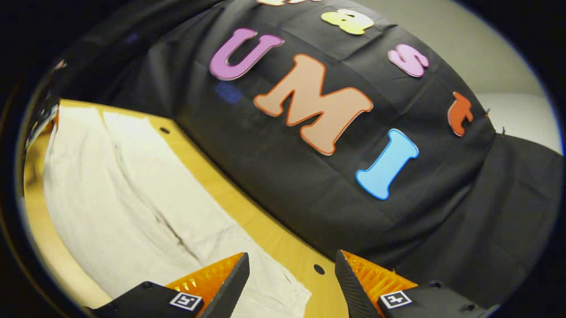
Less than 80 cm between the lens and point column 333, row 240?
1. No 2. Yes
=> 2. Yes
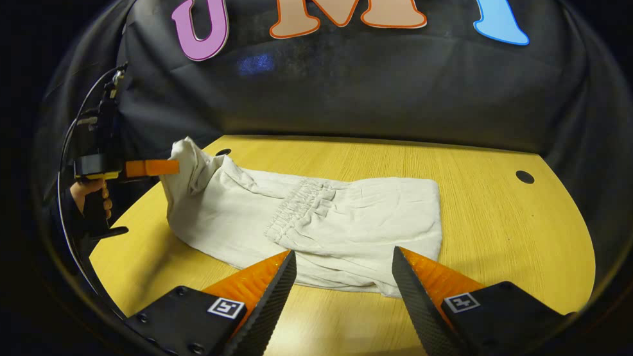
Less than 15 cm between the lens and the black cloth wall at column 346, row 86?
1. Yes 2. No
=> 2. No
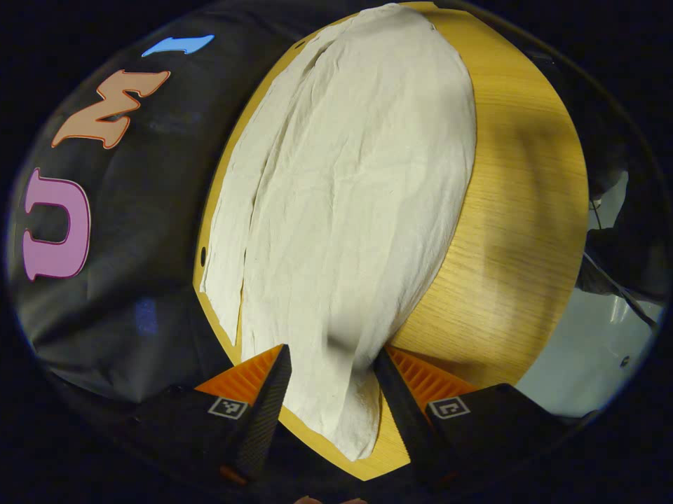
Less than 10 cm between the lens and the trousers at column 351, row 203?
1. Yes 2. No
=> 2. No
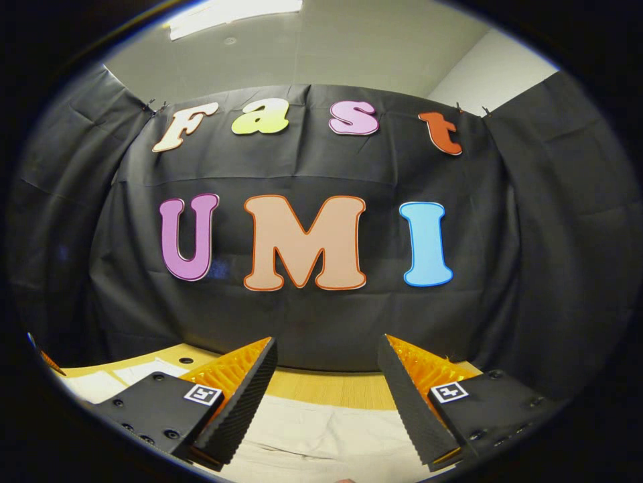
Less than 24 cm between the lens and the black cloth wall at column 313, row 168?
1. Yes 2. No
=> 2. No
